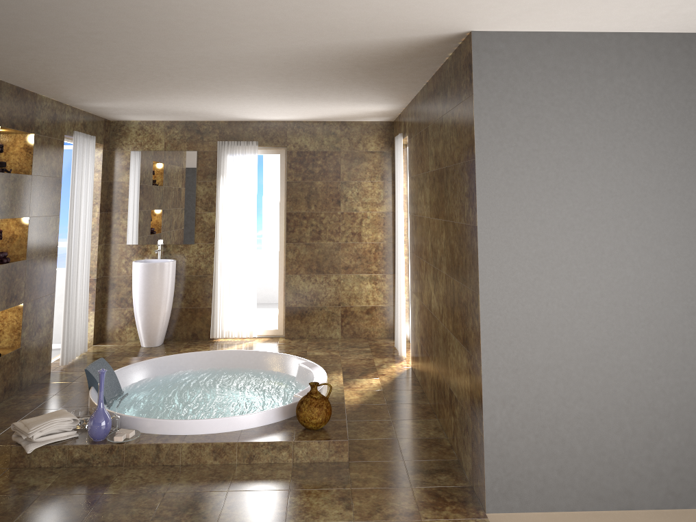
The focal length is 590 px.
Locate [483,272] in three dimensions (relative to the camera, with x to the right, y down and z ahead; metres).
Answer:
(0.72, 0.05, 3.23)

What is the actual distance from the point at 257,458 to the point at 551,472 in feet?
5.51

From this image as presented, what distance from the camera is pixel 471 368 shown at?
349cm

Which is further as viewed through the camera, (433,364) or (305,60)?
(433,364)

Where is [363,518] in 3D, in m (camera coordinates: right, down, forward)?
(0.08, 1.24, 3.30)

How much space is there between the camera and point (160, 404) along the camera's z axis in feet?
15.4

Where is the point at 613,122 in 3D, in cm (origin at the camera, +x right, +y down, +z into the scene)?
(146, -75, 317)

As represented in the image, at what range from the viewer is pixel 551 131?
3167mm

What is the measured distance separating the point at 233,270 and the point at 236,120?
173cm

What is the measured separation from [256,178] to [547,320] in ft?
14.4

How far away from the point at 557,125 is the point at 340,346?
411 centimetres

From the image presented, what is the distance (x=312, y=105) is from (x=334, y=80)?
50.6 inches

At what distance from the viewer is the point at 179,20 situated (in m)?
2.89

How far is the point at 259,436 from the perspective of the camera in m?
3.99

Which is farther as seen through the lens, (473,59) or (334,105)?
(334,105)

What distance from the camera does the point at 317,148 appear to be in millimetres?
6894

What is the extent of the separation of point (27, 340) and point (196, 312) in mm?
1996

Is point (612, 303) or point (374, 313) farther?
point (374, 313)

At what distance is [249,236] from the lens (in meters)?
6.95

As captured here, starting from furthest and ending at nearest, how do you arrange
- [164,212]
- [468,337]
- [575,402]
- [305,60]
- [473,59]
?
1. [164,212]
2. [305,60]
3. [468,337]
4. [575,402]
5. [473,59]

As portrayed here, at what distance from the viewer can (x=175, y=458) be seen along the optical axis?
3894mm

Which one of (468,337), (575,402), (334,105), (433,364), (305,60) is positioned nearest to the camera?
(575,402)

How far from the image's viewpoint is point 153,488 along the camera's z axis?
142 inches
